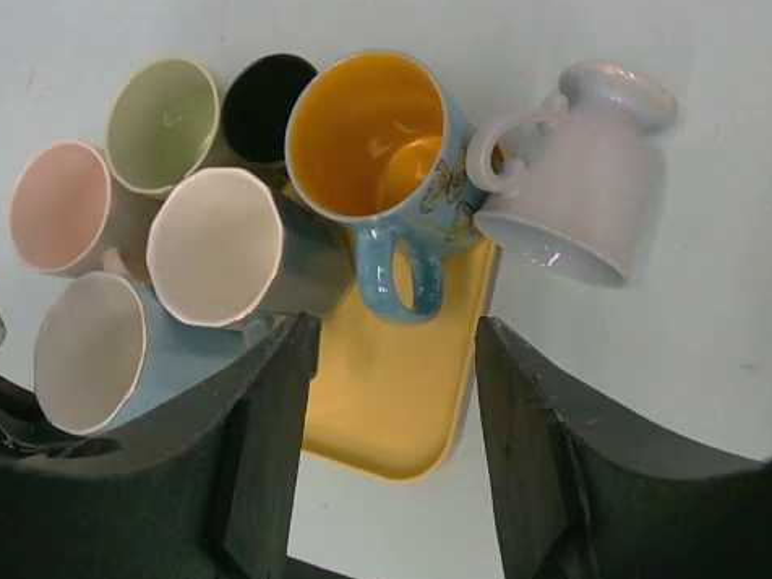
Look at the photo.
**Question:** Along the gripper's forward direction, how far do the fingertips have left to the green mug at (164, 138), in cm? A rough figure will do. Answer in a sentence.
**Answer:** Depth-wise, along the approach, the green mug at (164, 138) lies in front of the fingers by 26 cm.

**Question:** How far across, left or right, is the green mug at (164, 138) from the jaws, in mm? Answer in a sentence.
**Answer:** The off-center distance of the green mug at (164, 138) from the gripper centerline is 158 mm to the left.

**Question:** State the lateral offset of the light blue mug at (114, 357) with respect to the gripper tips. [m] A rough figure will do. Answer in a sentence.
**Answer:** The sideways correction needed to align the end effector with the light blue mug at (114, 357) is 0.16 m to the left.

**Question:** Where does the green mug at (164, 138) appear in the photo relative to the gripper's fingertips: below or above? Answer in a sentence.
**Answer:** The green mug at (164, 138) appears above the gripper's fingertips in the photo.

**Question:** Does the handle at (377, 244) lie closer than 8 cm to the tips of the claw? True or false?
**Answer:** False

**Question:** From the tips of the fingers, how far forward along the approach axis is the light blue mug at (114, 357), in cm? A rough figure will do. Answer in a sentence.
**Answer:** The approach-axis offset between the TCP and the light blue mug at (114, 357) is 10 cm.

